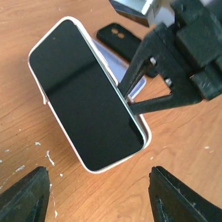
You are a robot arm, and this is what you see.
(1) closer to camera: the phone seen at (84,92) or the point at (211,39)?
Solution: The point at (211,39)
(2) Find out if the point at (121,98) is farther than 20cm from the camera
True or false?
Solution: False
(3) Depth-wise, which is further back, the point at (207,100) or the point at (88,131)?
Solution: The point at (88,131)
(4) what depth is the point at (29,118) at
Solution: 23.2cm
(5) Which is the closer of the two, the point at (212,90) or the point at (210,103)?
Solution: The point at (212,90)
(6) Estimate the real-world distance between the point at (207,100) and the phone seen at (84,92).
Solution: 10.2cm
